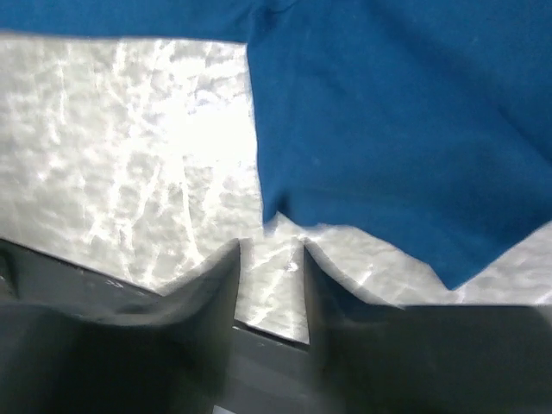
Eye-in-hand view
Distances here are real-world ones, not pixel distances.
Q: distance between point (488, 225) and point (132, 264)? Roughly 296 mm.
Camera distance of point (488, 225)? Roughly 195 mm.
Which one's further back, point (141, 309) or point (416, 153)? Point (416, 153).
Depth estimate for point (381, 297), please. Roughly 241 mm.
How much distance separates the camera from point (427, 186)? Roughly 197 mm.
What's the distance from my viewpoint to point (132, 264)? Roughly 323 mm.
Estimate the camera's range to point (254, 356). Roughly 309 mm.
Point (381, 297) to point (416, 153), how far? Roughly 108 mm.
